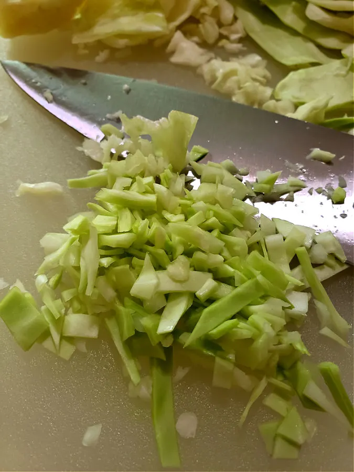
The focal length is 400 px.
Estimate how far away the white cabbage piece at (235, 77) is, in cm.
18.7
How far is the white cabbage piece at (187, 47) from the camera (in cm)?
19.6
